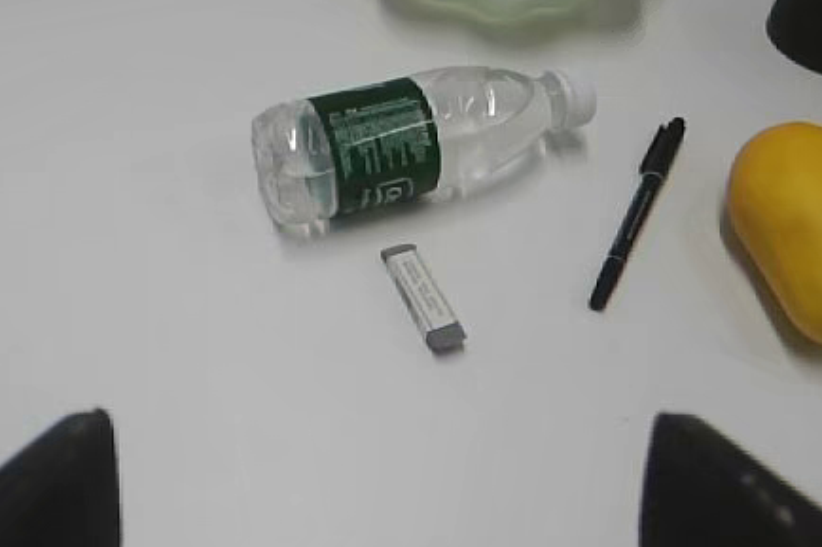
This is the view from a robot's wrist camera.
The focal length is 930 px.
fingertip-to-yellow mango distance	13.8 in
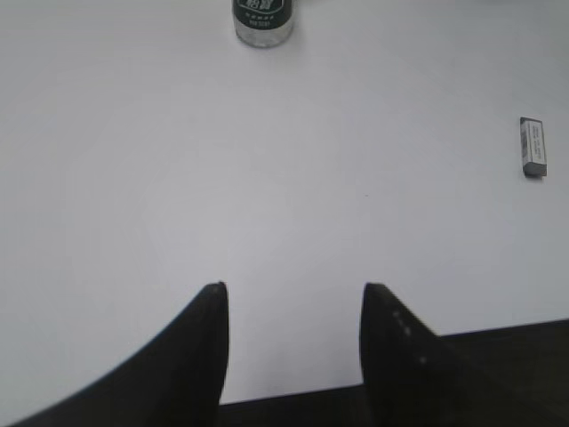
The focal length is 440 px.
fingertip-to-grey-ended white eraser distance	14.2 in
